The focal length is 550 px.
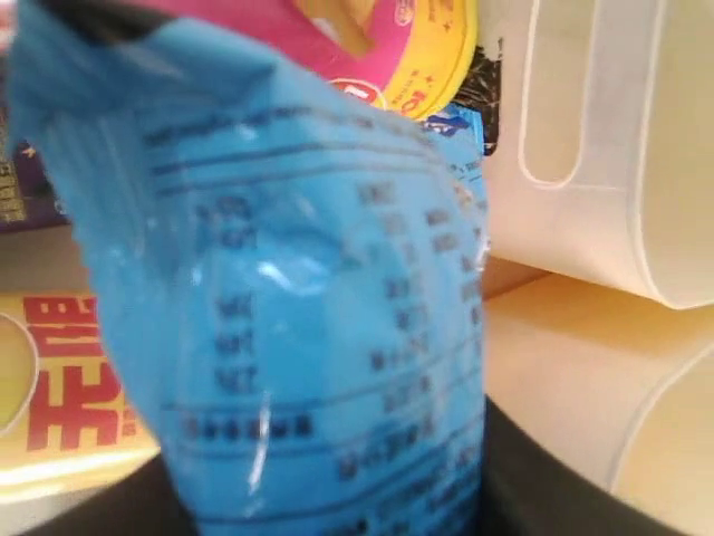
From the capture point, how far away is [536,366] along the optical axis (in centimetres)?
26.0

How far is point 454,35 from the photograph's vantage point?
232mm

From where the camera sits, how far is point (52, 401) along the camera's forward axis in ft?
0.556

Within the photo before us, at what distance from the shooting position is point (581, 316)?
29.5 cm

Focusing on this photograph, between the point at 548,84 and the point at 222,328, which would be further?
the point at 548,84

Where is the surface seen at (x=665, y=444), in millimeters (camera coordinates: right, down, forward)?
(228, 147, 408)

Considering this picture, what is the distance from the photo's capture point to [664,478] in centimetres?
39.4

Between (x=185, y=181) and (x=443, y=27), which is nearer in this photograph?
(x=185, y=181)

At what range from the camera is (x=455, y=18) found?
23.2 centimetres

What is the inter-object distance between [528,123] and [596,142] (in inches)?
1.31

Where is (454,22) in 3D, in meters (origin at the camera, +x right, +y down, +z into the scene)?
(0.042, -0.093, 0.232)

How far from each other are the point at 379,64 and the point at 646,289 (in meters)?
0.136

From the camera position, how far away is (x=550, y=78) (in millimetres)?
213

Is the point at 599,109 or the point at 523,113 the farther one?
the point at 523,113

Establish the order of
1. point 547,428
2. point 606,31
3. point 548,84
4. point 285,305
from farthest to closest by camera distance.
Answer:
point 547,428 > point 548,84 > point 606,31 > point 285,305

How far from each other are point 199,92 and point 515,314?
0.290 meters

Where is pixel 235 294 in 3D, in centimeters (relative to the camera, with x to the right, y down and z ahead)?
(-1.3, 0.5, 6.0)

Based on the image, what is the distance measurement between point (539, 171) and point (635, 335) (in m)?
0.100

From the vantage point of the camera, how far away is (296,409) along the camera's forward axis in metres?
0.060

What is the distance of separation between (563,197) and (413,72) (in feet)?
0.259

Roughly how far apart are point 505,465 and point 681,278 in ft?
0.698

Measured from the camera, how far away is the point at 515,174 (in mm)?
230

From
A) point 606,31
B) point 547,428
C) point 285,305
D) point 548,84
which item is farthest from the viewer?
point 547,428
